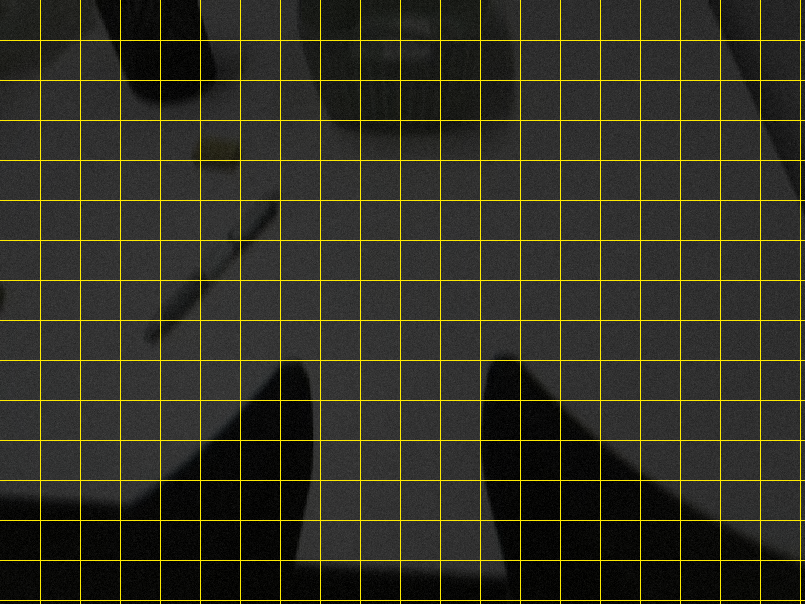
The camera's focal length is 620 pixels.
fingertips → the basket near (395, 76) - 39 cm
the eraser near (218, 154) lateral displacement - left: 14 cm
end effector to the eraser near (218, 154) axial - 39 cm
